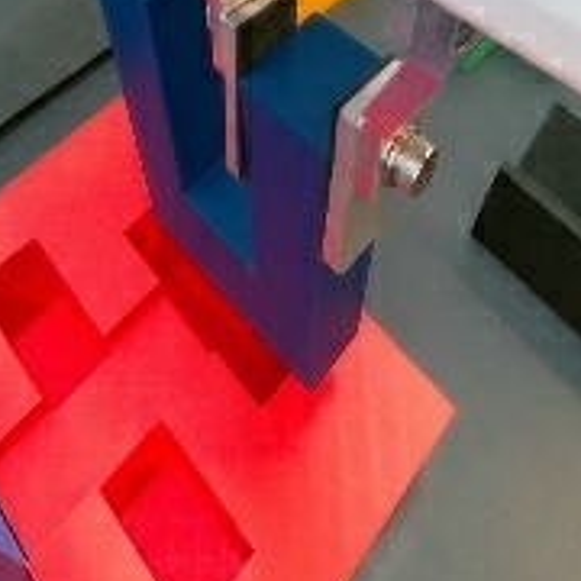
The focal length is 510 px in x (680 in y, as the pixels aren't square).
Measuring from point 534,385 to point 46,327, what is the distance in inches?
11.19

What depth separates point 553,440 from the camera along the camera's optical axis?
0.289m

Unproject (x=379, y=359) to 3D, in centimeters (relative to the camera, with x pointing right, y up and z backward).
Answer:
(4.2, -2.5, -24.2)

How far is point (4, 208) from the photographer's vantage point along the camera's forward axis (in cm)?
26.1

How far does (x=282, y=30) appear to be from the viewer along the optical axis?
0.136m

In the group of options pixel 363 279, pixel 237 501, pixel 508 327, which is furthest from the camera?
pixel 508 327

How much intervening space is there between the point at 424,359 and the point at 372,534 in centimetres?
11.4

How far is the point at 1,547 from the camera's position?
0.205 meters

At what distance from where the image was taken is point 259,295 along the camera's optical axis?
19.0 cm

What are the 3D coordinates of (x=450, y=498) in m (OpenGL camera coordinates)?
(0.085, -0.083, -0.272)

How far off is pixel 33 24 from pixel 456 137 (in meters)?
0.314

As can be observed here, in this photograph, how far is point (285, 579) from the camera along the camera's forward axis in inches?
7.87

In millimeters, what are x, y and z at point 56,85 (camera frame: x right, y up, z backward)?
(-178, 117, -375)

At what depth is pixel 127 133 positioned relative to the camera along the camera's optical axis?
0.288m

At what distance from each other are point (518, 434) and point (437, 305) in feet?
0.237

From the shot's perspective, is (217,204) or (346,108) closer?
(346,108)

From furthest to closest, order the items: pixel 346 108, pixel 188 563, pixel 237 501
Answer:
pixel 188 563
pixel 237 501
pixel 346 108

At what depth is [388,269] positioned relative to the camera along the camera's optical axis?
0.329m

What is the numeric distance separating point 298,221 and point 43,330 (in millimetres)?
201

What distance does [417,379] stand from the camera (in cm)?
23.9

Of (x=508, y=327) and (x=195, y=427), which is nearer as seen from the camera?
(x=195, y=427)

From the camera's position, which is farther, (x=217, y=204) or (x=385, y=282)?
(x=385, y=282)
